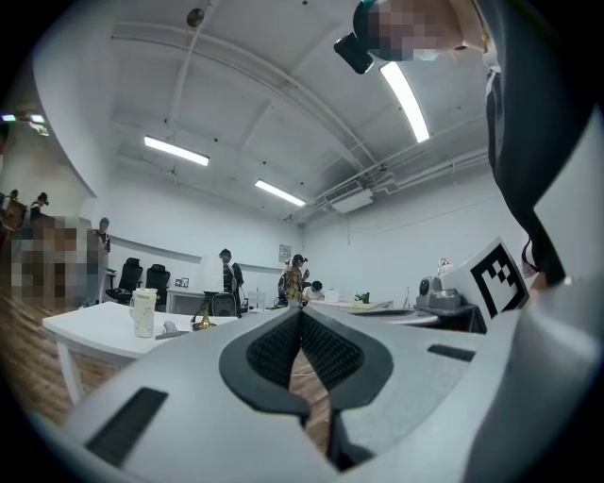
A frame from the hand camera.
Range to the spot at pixel (x=232, y=215)? Roughly is fine. Spell it out. twelve feet
what's the real distance the spot at pixel (x=247, y=231) to the spot at pixel (x=415, y=171)
Roughly is fine. Spell it out. fourteen feet
From the spot at pixel (x=257, y=170), how far is the spot at pixel (x=232, y=215)? Roughly is fine. Spell it out. five feet
Please determine how far apart the spot at pixel (x=391, y=240) and the spot at pixel (x=237, y=191) are. Roughly is fine. Spell it out. thirteen feet
Given the spot at pixel (x=237, y=191) and the spot at pixel (x=415, y=171), return the one closer to the camera. the spot at pixel (x=415, y=171)
